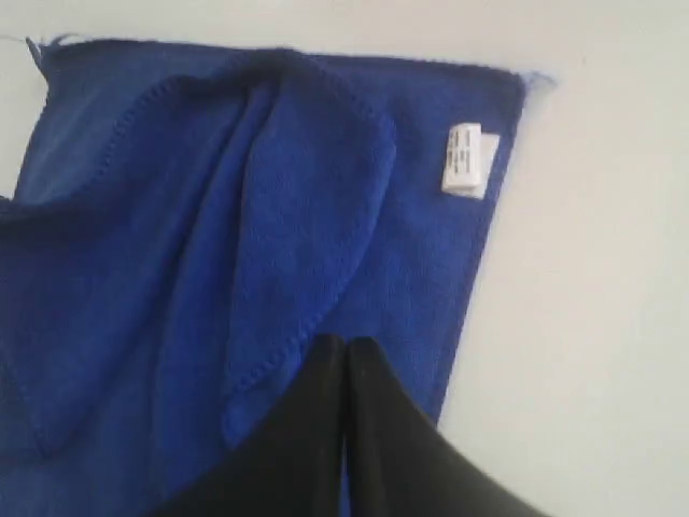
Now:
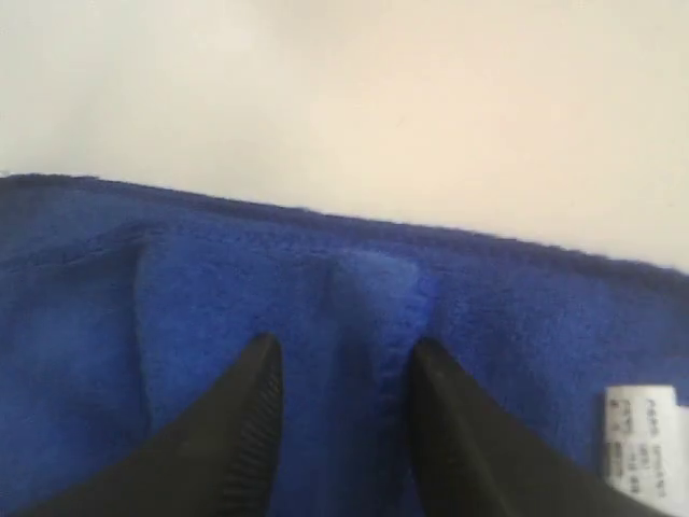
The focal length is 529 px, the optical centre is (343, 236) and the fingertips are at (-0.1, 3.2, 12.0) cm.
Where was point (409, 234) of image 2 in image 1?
[359, 62]
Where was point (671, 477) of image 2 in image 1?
[472, 164]
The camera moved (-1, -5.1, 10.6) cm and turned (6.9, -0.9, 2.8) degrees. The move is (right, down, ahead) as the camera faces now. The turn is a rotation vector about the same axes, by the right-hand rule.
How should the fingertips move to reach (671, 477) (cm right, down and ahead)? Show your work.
Same point in image 1: (472, 164)
Lens distortion: small
Corrected for the turn = (472, 164) rotated by (-6.9, 0.9, -2.8) degrees = (477, 222)
Shift in y = 222 − 477 = -255 px
Pixels from centre = 222 − 236 = -14 px
Depth = (focal length × move down − pixels from centre × move ahead) ÷ shift = (529 × (-5.1) − (-14) × 10.6) ÷ (-255) = (-2697.9 − (-148.4)) ÷ (-255) = -2549.5 ÷ (-255) = 10.0 cm
Right of the camera = (x − centre x) × depth ÷ focal length = (671 − 343) × 10.0 ÷ 529 = 6.2 cm
Down from the camera = (y − centre y) × depth ÷ focal length = (477 − 236) × 10.0 ÷ 529 = 4.6 cm
From the fingertips = (right, down, depth) − fingertips = (6.2, 4.6, 10.0) − (-0.1, 3.2, 12.0) = (6.3, 1.4, -2.0) cm
Between the fingers? no
